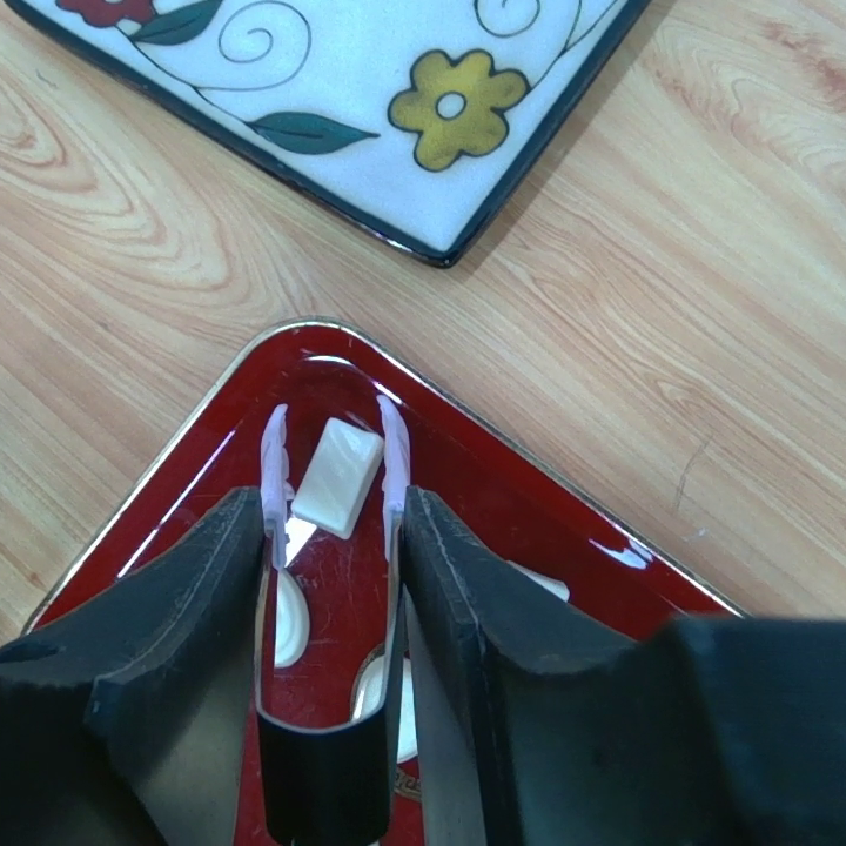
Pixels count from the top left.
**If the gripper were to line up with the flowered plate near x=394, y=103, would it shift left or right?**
Right.

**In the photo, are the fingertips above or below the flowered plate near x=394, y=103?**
Below.

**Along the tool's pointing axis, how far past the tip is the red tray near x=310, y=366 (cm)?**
9.9 cm.

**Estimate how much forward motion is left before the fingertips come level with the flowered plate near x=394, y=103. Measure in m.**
0.177 m.

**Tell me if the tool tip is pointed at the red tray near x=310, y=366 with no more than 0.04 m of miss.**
No.

